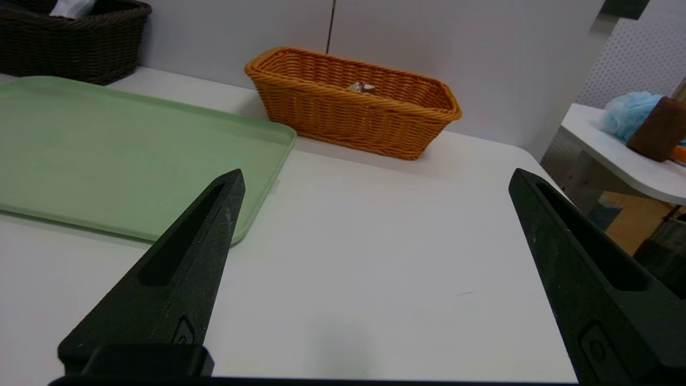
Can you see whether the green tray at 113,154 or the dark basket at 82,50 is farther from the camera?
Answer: The more distant is the dark basket.
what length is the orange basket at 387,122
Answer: Best guess, 255 millimetres.
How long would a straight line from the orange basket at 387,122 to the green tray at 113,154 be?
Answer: Approximately 319 millimetres.
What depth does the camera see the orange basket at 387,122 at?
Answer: Roughly 457 millimetres from the viewpoint.
